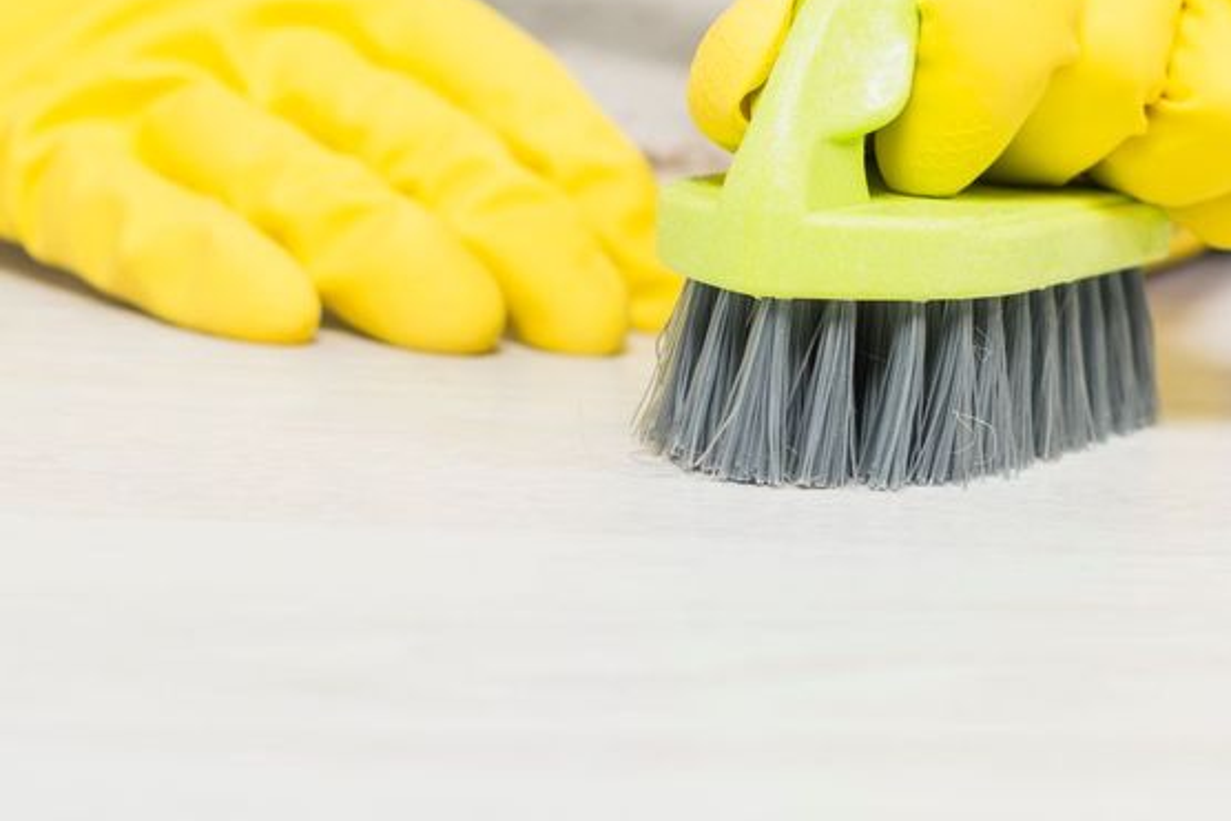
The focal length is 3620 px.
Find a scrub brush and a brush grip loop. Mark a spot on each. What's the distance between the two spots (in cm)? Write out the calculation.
Scrub brush: pixel (886, 284), depth ≈ 75.2 cm
Brush grip loop: pixel (831, 87), depth ≈ 75.2 cm
Difference across the image ≈ 4.2 cm
Depth difference = 75.2 − 75.2 = 0.0 cm
Straight-line distance = √(difference across the image² + depth difference²) = √(4.2² + 0.0²) = 4.2 cm
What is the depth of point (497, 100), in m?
0.906
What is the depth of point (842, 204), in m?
0.756
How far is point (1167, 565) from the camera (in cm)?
73.4
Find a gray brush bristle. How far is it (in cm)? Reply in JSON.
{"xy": [897, 383], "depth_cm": 77.1}
